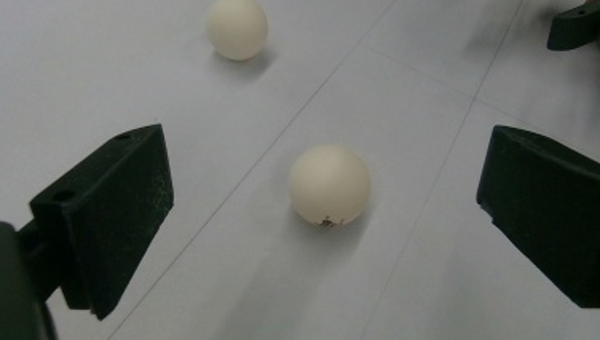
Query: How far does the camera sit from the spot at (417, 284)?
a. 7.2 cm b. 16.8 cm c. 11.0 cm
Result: b
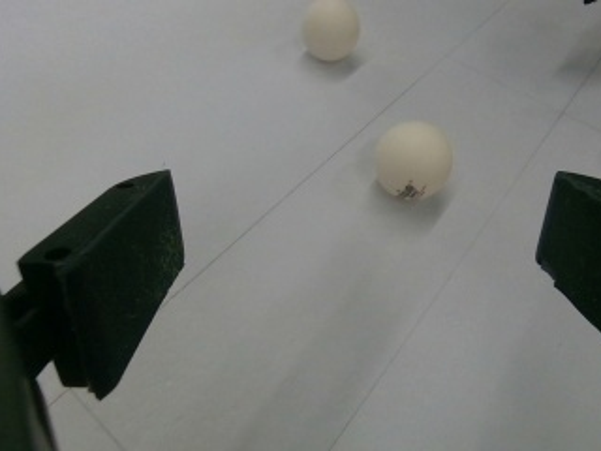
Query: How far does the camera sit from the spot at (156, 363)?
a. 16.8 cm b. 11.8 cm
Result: a
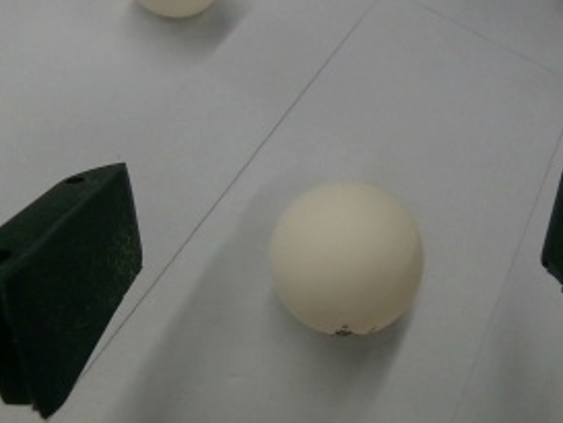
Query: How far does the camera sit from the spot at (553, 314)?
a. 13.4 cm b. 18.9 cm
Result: a
